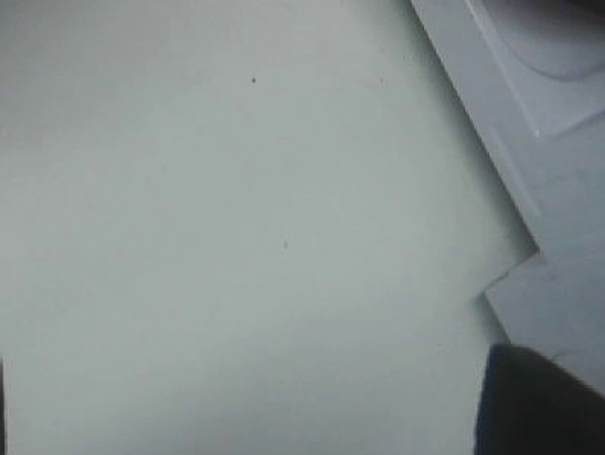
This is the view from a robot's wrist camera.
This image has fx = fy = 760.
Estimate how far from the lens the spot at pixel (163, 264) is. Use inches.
About 11.1 inches.
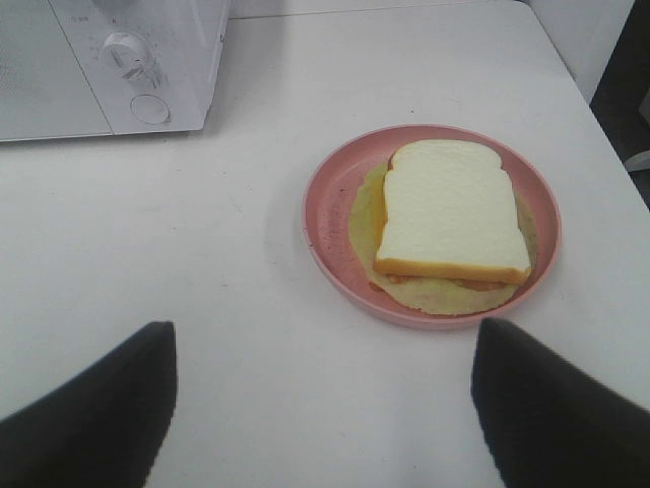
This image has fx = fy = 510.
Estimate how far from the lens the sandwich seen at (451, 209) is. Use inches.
About 15.3 inches.
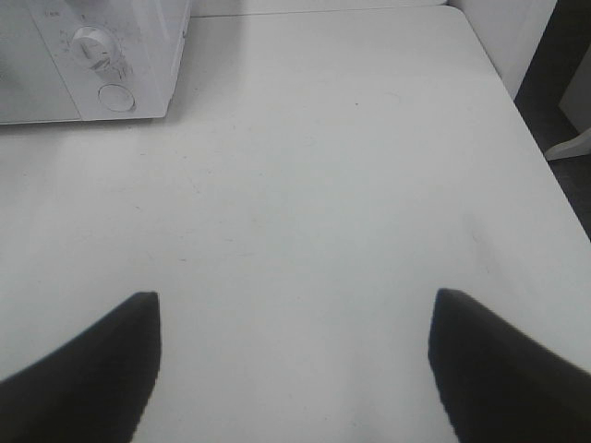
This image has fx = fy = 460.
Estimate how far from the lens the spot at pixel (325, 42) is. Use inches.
About 24.9 inches.
